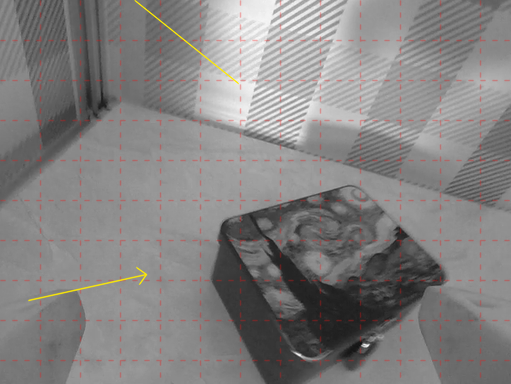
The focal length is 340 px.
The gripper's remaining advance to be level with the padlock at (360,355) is 0.116 m.
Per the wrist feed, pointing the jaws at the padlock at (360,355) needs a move down.
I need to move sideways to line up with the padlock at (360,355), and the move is 0.093 m right.
